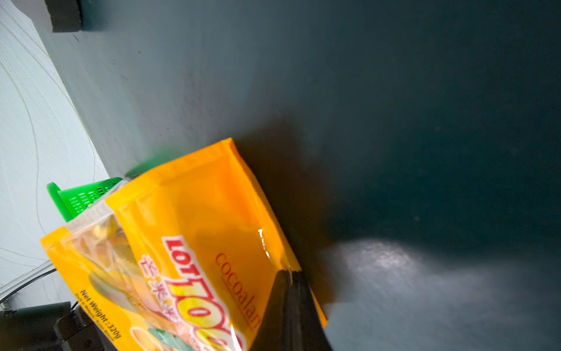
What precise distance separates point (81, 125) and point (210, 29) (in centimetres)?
65.0

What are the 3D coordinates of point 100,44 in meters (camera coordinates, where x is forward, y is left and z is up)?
(0.169, 0.156, 0.103)

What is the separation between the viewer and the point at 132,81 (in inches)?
6.20

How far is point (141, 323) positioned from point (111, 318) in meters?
0.032

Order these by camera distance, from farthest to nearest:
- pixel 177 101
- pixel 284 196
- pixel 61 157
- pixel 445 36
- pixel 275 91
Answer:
pixel 61 157, pixel 177 101, pixel 284 196, pixel 275 91, pixel 445 36

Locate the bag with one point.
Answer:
(197,243)

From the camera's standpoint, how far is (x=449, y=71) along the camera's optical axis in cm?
4.6

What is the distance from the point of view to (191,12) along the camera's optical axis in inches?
3.46

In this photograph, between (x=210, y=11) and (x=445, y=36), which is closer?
(x=445, y=36)

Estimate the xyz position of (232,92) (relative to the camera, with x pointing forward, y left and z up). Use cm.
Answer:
(9.2, 2.3, 3.5)

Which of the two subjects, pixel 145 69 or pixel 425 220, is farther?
pixel 145 69

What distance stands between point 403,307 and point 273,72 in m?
0.105

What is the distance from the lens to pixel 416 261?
0.231 ft

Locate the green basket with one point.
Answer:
[82,197]

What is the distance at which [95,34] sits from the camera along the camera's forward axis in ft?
0.553

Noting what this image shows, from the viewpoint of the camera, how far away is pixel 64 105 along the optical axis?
1.502 feet

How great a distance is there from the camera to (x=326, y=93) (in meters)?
0.066

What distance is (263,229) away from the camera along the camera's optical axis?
0.104m
